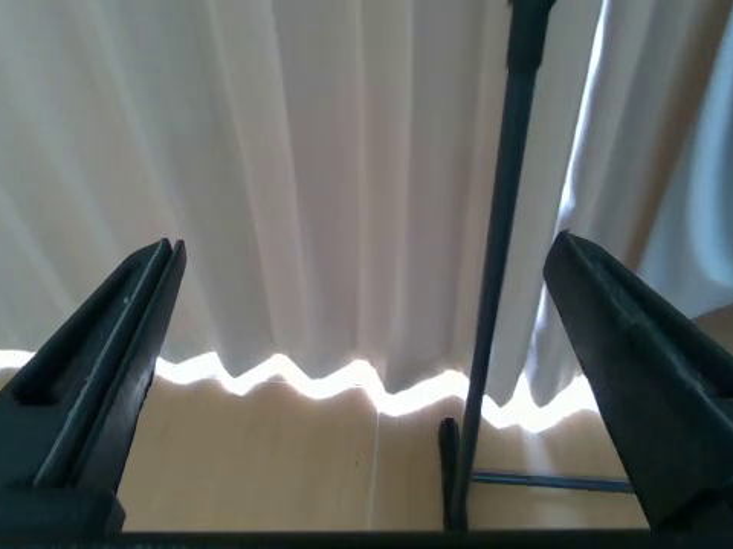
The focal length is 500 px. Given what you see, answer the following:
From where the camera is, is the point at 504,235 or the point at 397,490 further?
the point at 397,490

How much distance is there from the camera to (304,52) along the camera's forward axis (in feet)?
2.027

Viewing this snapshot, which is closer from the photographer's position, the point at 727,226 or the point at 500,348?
the point at 727,226

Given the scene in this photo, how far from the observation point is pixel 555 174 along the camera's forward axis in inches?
26.94

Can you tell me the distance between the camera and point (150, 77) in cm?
64.7

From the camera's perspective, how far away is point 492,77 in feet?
2.108

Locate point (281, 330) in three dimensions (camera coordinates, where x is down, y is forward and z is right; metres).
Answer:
(0.113, 1.007, -0.173)

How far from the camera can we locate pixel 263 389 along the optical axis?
3.515 ft

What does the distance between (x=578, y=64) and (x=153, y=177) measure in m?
0.604

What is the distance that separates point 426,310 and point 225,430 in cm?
48.1

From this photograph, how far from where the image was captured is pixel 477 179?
736 millimetres

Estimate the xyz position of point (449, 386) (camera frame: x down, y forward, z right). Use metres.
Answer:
(0.228, 1.031, 0.169)

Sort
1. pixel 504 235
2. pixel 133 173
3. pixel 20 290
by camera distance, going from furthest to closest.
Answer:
1. pixel 20 290
2. pixel 133 173
3. pixel 504 235

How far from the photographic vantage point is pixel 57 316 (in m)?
0.971

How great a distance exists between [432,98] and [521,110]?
0.880ft

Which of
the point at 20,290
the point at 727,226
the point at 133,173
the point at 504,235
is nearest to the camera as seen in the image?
the point at 504,235

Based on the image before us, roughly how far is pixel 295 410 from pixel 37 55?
760 mm

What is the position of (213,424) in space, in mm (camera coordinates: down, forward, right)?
(312, 1011, -318)

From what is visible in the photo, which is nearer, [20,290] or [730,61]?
[730,61]

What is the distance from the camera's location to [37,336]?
1.017 metres

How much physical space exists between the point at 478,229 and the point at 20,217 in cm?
76.1

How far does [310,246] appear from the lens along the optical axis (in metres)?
0.828

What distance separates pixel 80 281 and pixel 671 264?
0.987 metres
